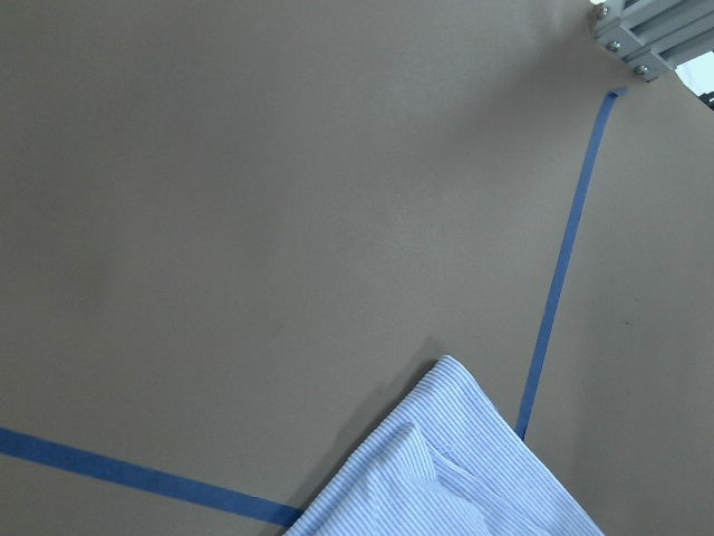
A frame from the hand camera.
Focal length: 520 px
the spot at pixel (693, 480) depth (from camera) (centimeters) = 39
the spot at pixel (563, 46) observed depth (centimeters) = 37
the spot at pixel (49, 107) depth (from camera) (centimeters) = 23
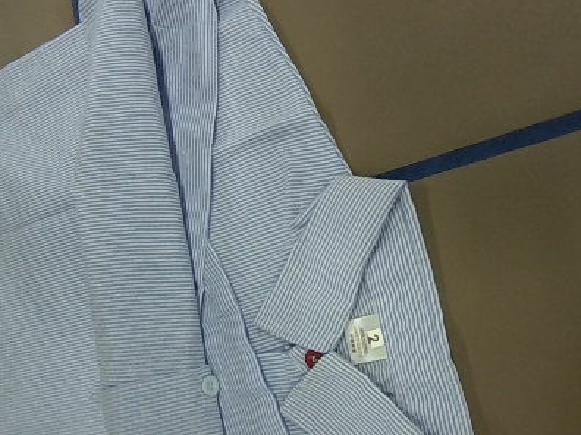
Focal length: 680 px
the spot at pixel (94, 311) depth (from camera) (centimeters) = 45
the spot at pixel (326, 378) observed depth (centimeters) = 39
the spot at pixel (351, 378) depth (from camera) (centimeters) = 39
